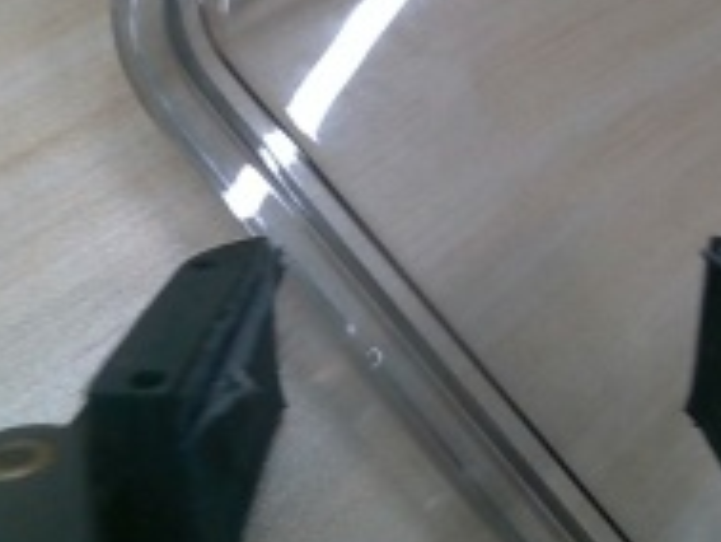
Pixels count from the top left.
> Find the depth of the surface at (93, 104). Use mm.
122 millimeters
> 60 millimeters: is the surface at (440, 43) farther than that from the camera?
yes
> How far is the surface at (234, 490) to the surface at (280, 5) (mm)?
87 millimeters
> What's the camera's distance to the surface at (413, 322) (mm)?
120 millimeters
